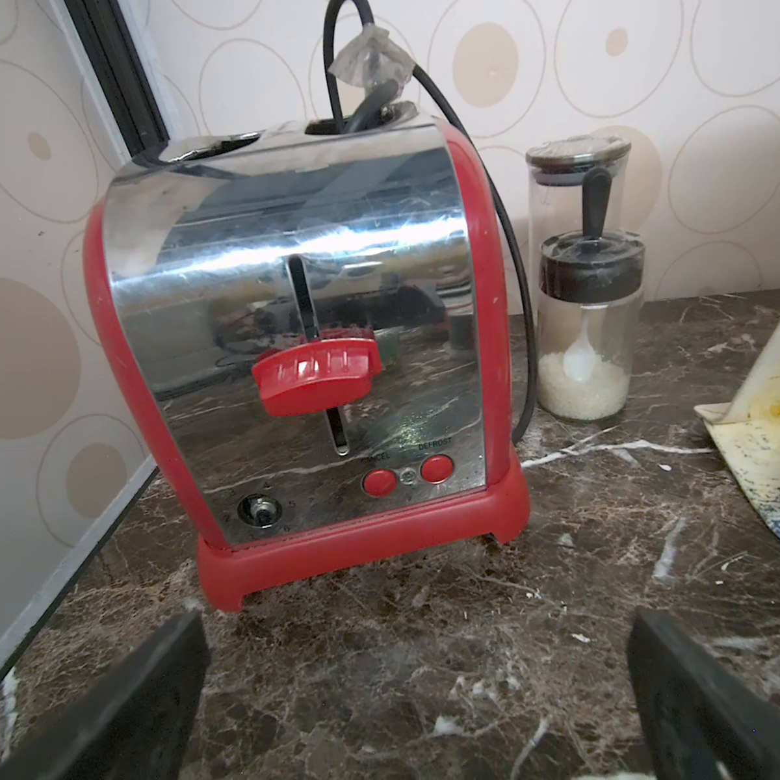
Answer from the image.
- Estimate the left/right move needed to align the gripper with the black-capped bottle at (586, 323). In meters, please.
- Close to 0.106 m right.
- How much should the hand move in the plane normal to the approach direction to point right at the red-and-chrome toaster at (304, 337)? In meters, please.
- Go 0.043 m left and 0.029 m up.
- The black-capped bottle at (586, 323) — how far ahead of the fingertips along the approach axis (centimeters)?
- Around 19.8 cm forward.
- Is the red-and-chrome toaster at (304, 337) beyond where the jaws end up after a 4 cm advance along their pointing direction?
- yes
